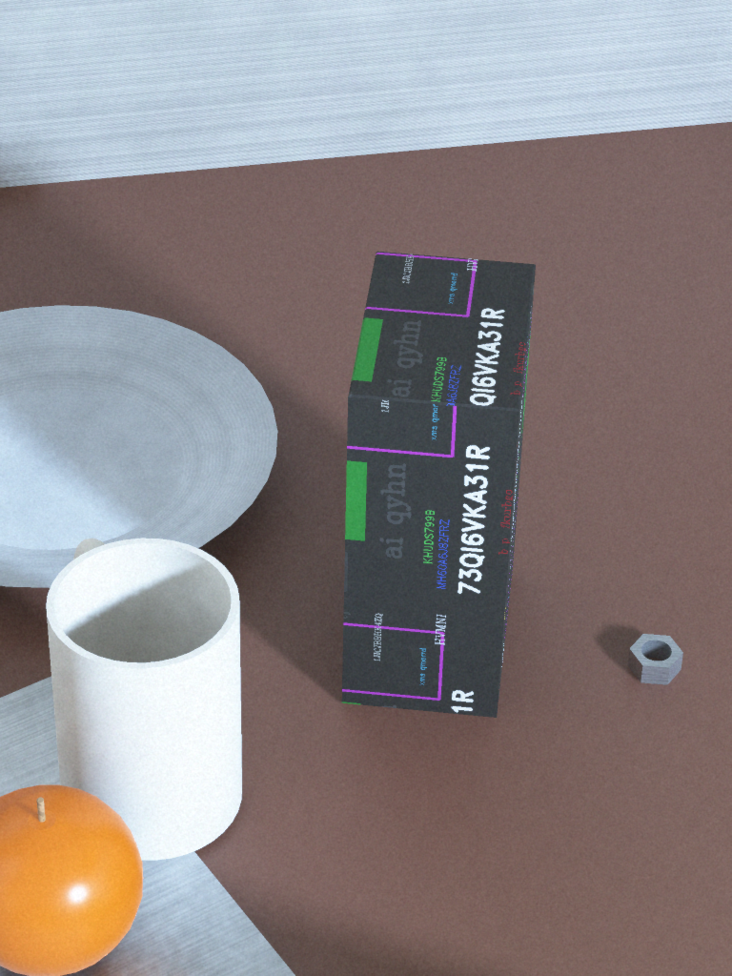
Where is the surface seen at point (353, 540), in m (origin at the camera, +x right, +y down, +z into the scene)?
(-0.005, 0.020, 1.018)

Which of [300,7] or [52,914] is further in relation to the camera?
[300,7]

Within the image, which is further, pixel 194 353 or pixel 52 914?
pixel 194 353

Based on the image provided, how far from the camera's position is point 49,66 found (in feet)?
4.332

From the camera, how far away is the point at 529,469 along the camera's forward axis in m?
1.194

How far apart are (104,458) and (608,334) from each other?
259mm

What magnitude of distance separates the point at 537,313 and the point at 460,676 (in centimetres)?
28.3

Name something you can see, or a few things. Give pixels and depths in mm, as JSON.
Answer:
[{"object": "nut", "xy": [657, 650], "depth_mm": 1098}]

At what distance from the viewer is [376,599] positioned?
3.401 feet

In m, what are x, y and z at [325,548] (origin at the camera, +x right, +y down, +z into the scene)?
(-0.018, 0.026, 1.150)

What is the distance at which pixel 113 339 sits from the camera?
4.060 ft

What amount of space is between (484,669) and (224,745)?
0.123 meters

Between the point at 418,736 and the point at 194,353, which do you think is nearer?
the point at 418,736

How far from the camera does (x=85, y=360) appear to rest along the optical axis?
123.3cm

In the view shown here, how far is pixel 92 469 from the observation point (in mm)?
1181

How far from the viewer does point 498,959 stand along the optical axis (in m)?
0.975

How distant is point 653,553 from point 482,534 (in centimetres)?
16.5

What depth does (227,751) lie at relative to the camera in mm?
993
